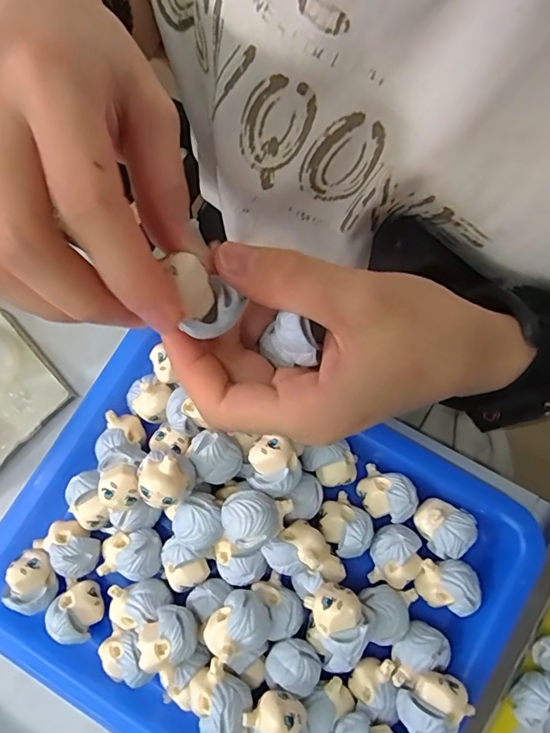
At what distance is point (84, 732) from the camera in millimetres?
216

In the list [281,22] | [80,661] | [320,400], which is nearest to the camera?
[320,400]

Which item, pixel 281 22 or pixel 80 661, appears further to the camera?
pixel 80 661

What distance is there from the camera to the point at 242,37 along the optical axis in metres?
0.20

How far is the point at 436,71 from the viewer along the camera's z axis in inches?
7.10

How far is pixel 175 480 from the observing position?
19.7 cm

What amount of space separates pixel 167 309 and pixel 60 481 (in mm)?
125

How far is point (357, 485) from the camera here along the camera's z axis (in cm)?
24.0

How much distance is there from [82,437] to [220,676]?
123mm

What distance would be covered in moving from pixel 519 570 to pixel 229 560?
0.425 feet

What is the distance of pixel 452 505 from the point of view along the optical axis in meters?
0.24

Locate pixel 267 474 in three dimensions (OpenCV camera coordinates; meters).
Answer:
(-0.004, 0.048, 0.212)

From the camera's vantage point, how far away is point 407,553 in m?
0.22

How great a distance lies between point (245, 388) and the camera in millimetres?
176

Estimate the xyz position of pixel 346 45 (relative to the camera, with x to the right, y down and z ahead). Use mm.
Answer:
(24, -112, 188)

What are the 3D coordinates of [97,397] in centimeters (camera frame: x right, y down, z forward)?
(-8.6, 1.6, 23.6)

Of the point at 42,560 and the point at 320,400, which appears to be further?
the point at 42,560

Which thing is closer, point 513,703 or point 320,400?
point 320,400

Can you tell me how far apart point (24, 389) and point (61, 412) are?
0.071 feet

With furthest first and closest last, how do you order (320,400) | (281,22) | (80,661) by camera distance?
(80,661)
(281,22)
(320,400)

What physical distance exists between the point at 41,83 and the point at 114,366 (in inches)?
5.20

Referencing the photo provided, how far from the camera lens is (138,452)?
0.707 feet

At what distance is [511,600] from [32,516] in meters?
0.22
